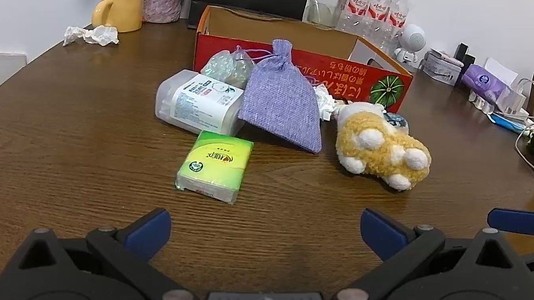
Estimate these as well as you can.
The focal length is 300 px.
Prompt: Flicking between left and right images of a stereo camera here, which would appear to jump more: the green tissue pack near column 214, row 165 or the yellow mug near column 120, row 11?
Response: the green tissue pack

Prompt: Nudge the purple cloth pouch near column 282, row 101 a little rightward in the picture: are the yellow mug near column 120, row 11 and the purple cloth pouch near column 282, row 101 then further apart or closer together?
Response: further apart

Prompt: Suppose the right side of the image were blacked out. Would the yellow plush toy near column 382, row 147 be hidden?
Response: yes

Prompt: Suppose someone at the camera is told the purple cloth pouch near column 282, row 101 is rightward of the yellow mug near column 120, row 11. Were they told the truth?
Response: yes

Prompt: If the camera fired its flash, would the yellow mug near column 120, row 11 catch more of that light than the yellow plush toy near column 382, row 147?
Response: no

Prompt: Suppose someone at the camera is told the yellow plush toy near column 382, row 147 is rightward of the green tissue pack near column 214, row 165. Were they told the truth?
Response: yes

